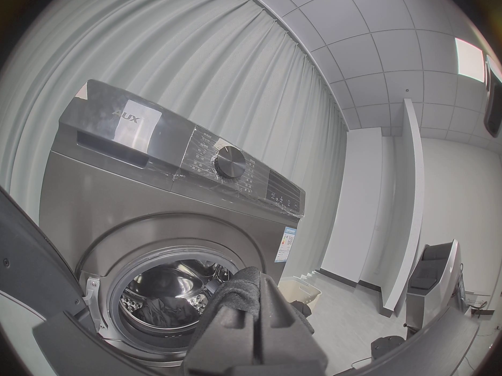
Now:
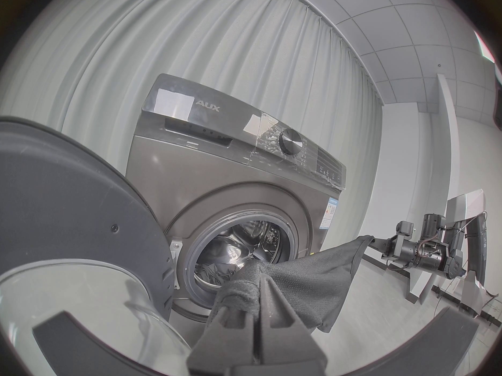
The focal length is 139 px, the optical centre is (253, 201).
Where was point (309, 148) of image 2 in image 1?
[257, 170]
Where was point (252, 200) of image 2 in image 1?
[180, 234]
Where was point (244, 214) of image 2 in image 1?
[170, 251]
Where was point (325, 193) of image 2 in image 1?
[279, 222]
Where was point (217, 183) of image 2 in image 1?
[131, 212]
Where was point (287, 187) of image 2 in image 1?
[227, 218]
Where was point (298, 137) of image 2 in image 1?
[241, 157]
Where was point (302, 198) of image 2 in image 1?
[248, 230]
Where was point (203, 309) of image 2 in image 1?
[143, 352]
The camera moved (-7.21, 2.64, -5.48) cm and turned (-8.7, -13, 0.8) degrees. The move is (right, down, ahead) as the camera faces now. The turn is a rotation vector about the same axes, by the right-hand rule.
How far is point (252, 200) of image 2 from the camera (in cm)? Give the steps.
Same point in image 1: (180, 234)
Lens distortion: too large to triangulate
Estimated depth ~ 31.4 cm
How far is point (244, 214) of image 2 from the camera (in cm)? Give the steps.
Same point in image 1: (170, 251)
Lens distortion: too large to triangulate
Estimated depth ~ 30.7 cm
